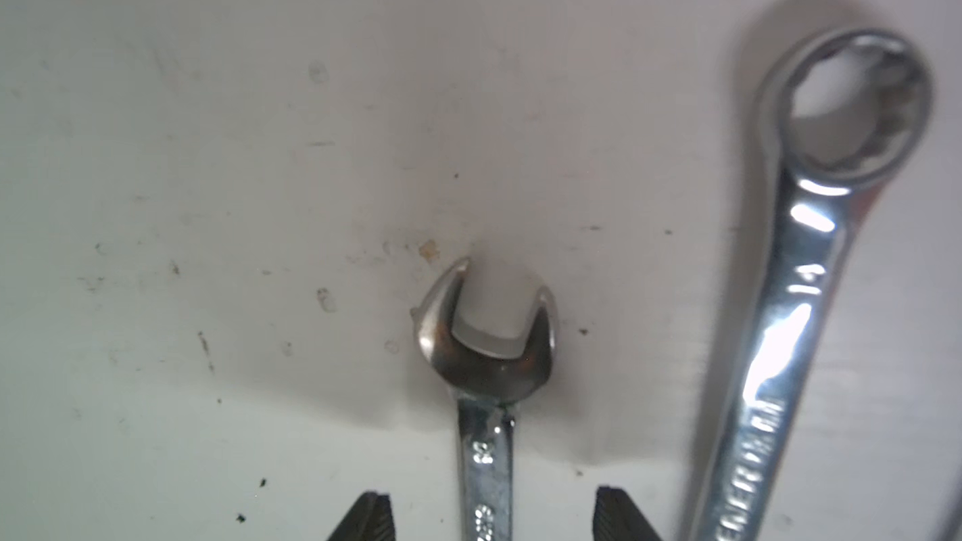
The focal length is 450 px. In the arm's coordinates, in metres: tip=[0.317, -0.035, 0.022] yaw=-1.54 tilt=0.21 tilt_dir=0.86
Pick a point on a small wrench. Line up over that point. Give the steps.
Small wrench: pixel (487, 377)
Going straight down, the gripper lands at: (506, 463)
Error right in the picture ≈ -0.003 m
Error up in the picture ≈ 0.026 m
Picture right, in the arm's axes = (cos(yaw), sin(yaw)) = (cos(-1.54), sin(-1.54)) = (0.031, -1.000)
Picture up, in the arm's axes = (-sin(yaw), cos(yaw)) = (1.000, 0.031)
Move = error right × picture right + error up × picture up = -0.003 × (0.031, -1.000) + 0.026 × (1.000, 0.031) = (0.026, 0.004) m
New position = tip + move = (0.317, -0.035) + (0.026, 0.004) = (0.343, -0.031) m
Distance to move = √(0.026² + 0.004²) = 0.026 m
Lined up before the move (within 0.02 m)? 0.026 ≥ 0.02, so no
